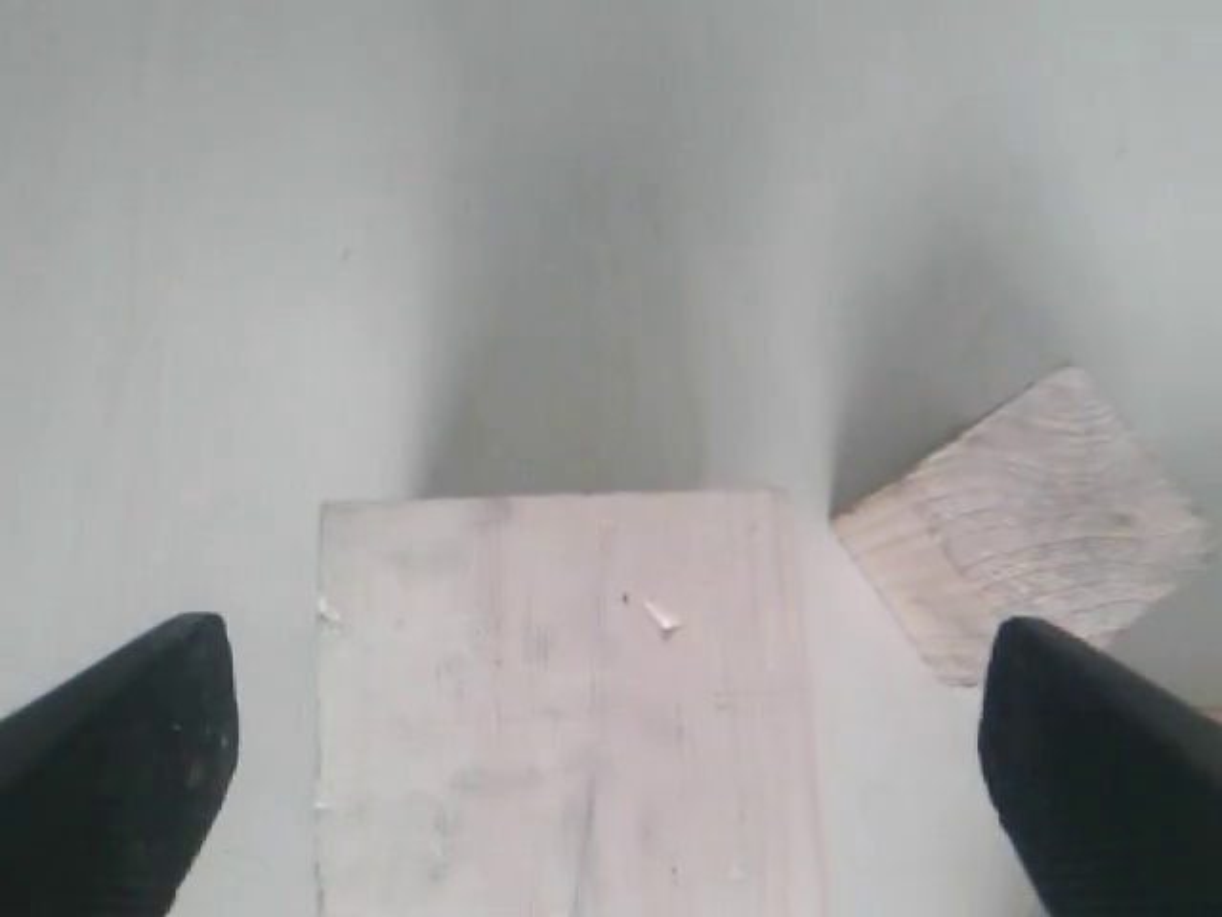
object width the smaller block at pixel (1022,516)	67 mm.
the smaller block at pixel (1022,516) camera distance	192 mm.
